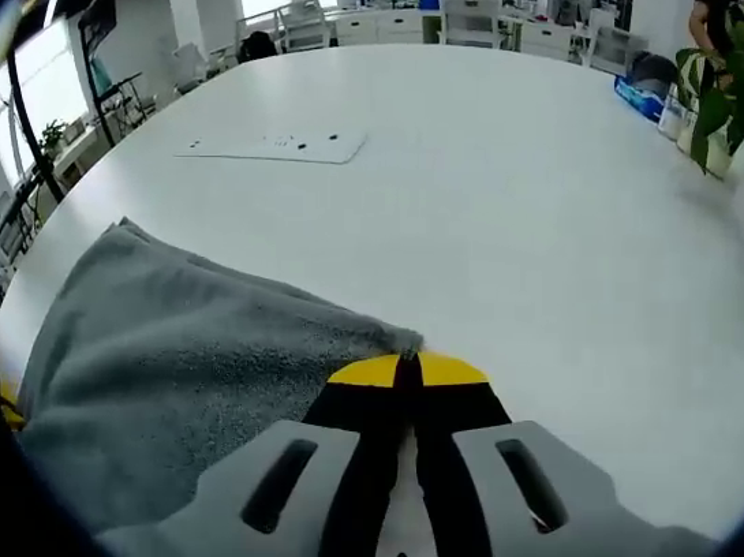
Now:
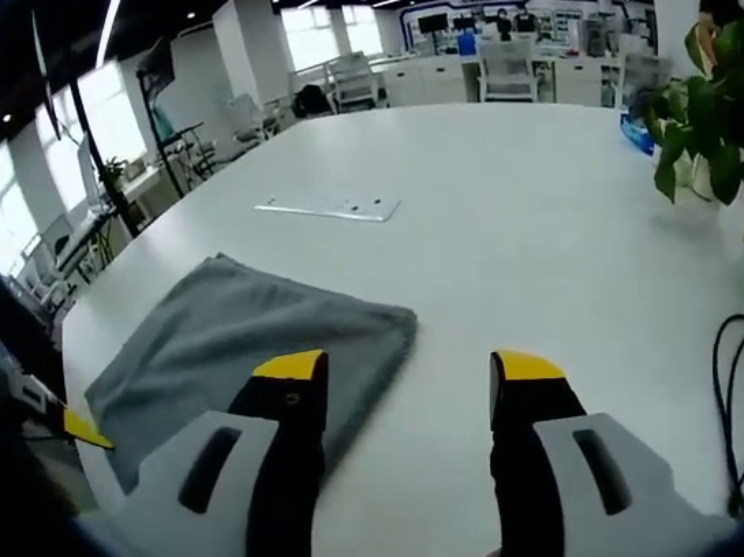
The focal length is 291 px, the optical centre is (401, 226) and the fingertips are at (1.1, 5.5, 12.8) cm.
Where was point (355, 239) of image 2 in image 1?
[304, 186]
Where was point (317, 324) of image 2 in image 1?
[226, 344]
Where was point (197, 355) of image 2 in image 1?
[91, 381]
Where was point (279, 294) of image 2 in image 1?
[182, 286]
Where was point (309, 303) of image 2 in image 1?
[224, 304]
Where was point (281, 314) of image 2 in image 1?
[183, 323]
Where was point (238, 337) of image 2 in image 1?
[126, 360]
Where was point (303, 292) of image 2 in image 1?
[223, 281]
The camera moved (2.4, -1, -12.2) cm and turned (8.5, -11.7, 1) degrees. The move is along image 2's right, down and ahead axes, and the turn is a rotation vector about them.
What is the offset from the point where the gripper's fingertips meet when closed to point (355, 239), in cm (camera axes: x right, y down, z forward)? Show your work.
In image 1: (304, 186)
Lens distortion: too large to triangulate
Depth by eye ≈ 36.0 cm
Right of the camera = (x - centre x) * depth / focal length = (355 - 401) * 36.0 / 291 = -5.7 cm
Down from the camera = (y - centre y) * depth / focal length = (239 - 226) * 36.0 / 291 = 1.6 cm
Offset = (right, down, depth) - fingertips = (-5.7, 1.6, 36.0) - (1.1, 5.5, 12.8) = (-6.8, -3.9, 23.2) cm
Between the fingers? no
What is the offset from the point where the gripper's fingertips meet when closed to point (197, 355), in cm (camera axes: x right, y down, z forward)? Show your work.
In image 1: (91, 381)
Lens distortion: too large to triangulate
Depth by eye ≈ 22.9 cm
Right of the camera ≈ -21.7 cm
Down from the camera ≈ 13.8 cm
Offset = (right, down, depth) - fingertips = (-21.7, 13.8, 22.9) - (1.1, 5.5, 12.8) = (-22.8, 8.3, 10.1) cm
Between the fingers? no
